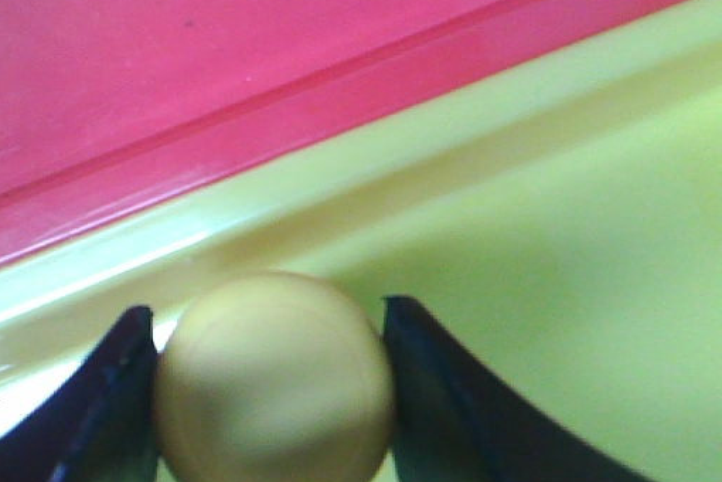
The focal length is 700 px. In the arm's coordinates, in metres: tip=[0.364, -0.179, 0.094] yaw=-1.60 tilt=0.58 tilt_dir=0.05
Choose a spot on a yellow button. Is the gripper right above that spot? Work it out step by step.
Yellow button: pixel (273, 396)
Going straight down, the gripper lands at: (282, 358)
Gap right in the picture: about -0.001 m
Gap up in the picture: about -0.005 m
Picture right, in the arm's axes = (cos(yaw), sin(yaw)) = (cos(-1.60), sin(-1.60)) = (-0.029, -1.000)
Picture up, in the arm's axes = (-sin(yaw), cos(yaw)) = (1.000, -0.029)
Move = gap right * picture right + gap up * picture up = -0.001 * (-0.029, -1.000) + (-0.005) * (1.000, -0.029) = (-0.005, 0.001) m
Goal = tip + move = (0.364, -0.179) + (-0.005, 0.001) = (0.359, -0.178) m
Distance to move = sqrt((-0.005)^2 + 0.001^2) = 0.005 m
Lined up (within 0.02 m)? 0.005 < 0.02, so yes
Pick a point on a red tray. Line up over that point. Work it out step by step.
Red tray: pixel (169, 14)
Going straight down, the gripper lands at: (282, 358)
Gap right in the picture: about -0.036 m
Gap up in the picture: about 0.097 m
Picture right, in the arm's axes = (cos(yaw), sin(yaw)) = (cos(-1.60), sin(-1.60)) = (-0.029, -1.000)
Picture up, in the arm's axes = (-sin(yaw), cos(yaw)) = (1.000, -0.029)
Move = gap right * picture right + gap up * picture up = -0.036 * (-0.029, -1.000) + 0.097 * (1.000, -0.029) = (0.098, 0.033) m
Goal = tip + move = (0.364, -0.179) + (0.098, 0.033) = (0.462, -0.146) m
Distance to move = sqrt(0.098^2 + 0.033^2) = 0.103 m
Lined up already (within 0.02 m)? 0.103 >= 0.02, so no
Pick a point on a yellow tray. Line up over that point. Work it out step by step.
Yellow tray: pixel (554, 226)
Going straight down, the gripper lands at: (282, 358)
Gap right in the picture: about 0.072 m
Gap up in the picture: about 0.031 m
Picture right, in the arm's axes = (cos(yaw), sin(yaw)) = (cos(-1.60), sin(-1.60)) = (-0.029, -1.000)
Picture up, in the arm's axes = (-sin(yaw), cos(yaw)) = (1.000, -0.029)
Move = gap right * picture right + gap up * picture up = 0.072 * (-0.029, -1.000) + 0.031 * (1.000, -0.029) = (0.029, -0.073) m
Goal = tip + move = (0.364, -0.179) + (0.029, -0.073) = (0.393, -0.252) m
Distance to move = sqrt(0.029^2 + (-0.073)^2) = 0.079 m
Lined up already (within 0.02 m)? 0.079 >= 0.02, so no
